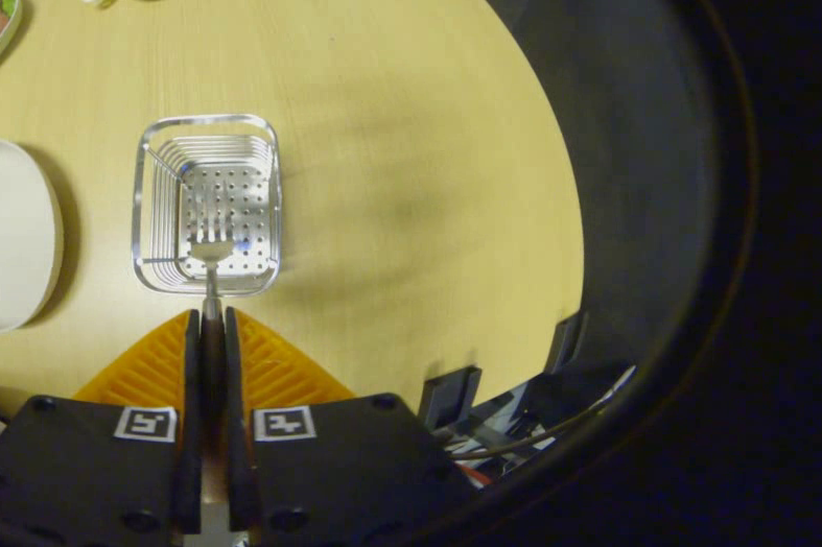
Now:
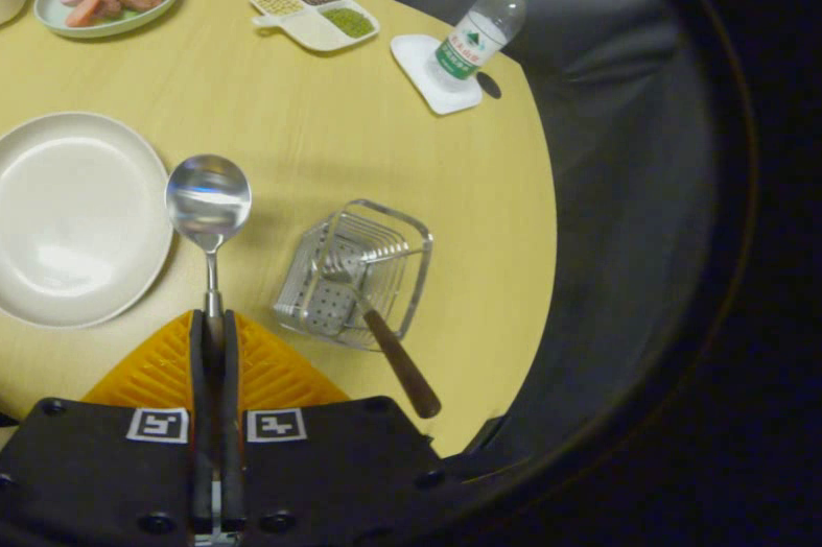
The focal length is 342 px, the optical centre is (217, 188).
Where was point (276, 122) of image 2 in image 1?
[132, 78]
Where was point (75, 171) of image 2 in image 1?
out of view
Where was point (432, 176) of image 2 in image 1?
[329, 60]
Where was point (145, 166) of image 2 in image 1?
[26, 167]
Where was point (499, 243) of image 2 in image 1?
[458, 105]
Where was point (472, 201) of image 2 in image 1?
[396, 69]
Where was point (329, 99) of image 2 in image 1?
[179, 32]
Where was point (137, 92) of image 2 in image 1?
[12, 109]
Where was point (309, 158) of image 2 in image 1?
[174, 96]
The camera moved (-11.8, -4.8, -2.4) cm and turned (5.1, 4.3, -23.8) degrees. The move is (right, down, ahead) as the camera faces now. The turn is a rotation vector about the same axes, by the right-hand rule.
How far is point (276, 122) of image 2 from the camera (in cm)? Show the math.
Same point in image 1: (132, 78)
Lens distortion: too large to triangulate
Depth by eye ≈ 35.1 cm
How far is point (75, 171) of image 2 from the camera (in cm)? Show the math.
Same point in image 1: out of view, so can't triangulate
Depth by eye ≈ 31.6 cm
